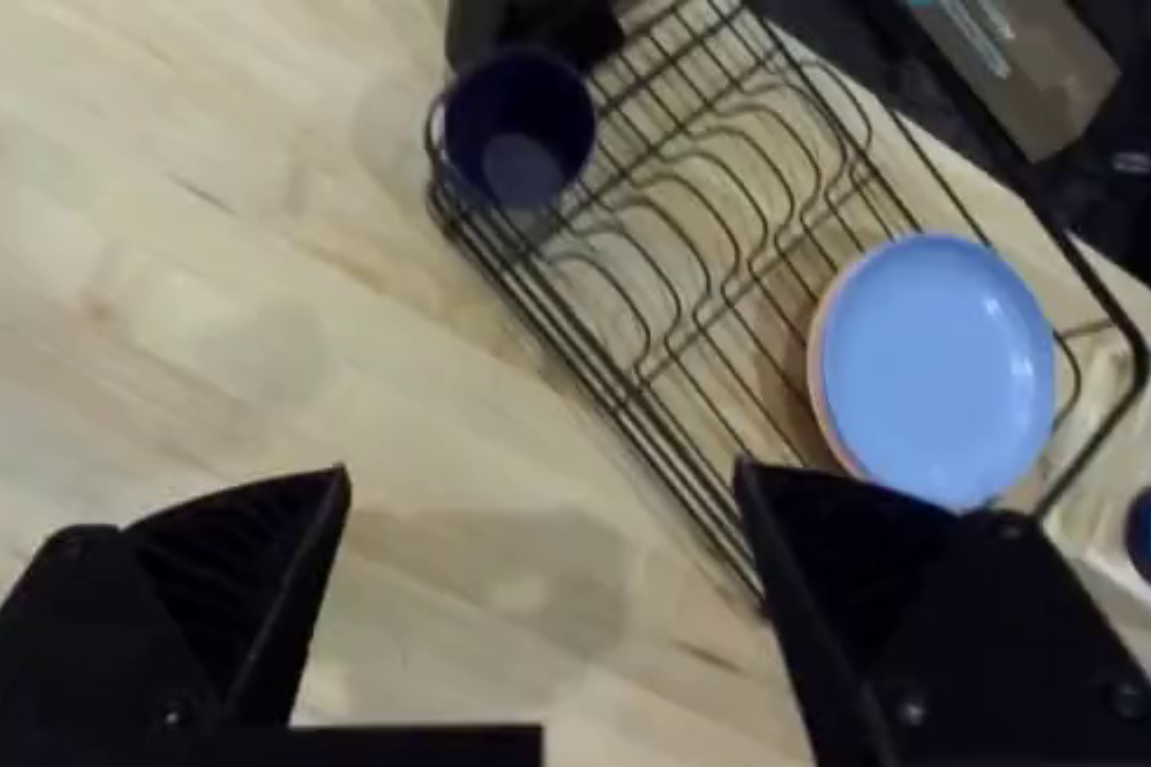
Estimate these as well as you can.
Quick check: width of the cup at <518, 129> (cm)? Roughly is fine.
8 cm
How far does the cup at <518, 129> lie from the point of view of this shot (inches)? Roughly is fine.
20 in
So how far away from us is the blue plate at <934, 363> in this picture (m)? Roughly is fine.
0.56 m
